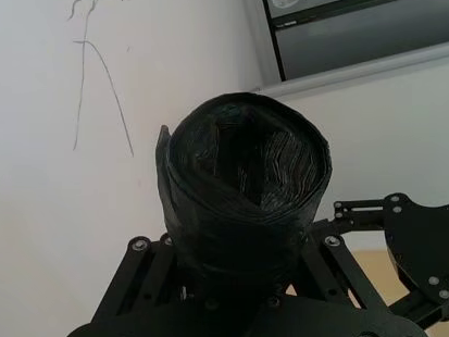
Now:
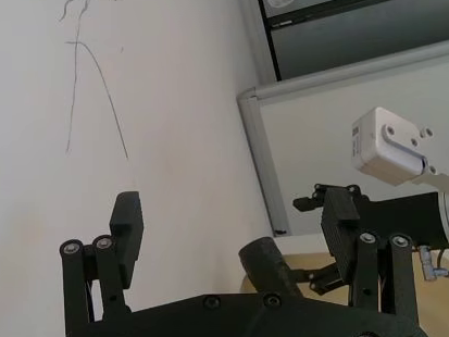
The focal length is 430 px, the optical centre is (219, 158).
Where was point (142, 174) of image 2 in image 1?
[148, 173]
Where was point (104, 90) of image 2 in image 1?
[111, 89]
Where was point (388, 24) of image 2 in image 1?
[393, 25]
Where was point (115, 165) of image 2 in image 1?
[121, 164]
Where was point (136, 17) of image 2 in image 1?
[142, 17]
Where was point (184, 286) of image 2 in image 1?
hidden
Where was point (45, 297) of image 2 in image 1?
[52, 293]
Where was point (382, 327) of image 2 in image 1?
on the gripper
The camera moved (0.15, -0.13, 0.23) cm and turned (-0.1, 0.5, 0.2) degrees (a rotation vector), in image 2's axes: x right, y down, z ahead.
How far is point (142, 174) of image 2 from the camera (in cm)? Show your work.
Match in image 1: (148, 173)
Lens distortion: small
Corrected for the turn = (148, 173) rotated by (0.1, -0.5, -0.2) degrees = (144, 173)
Shift in x = 144 - 142 = 2 px, too small to triangulate
Estimated depth ≈ 39.3 cm
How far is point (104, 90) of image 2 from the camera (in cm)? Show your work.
Match in image 1: (111, 89)
Lens distortion: small
Corrected for the turn = (111, 89) rotated by (0.1, -0.5, -0.2) degrees = (107, 88)
Shift in x = 107 - 104 = 3 px, too small to triangulate
Estimated depth ≈ 34.7 cm
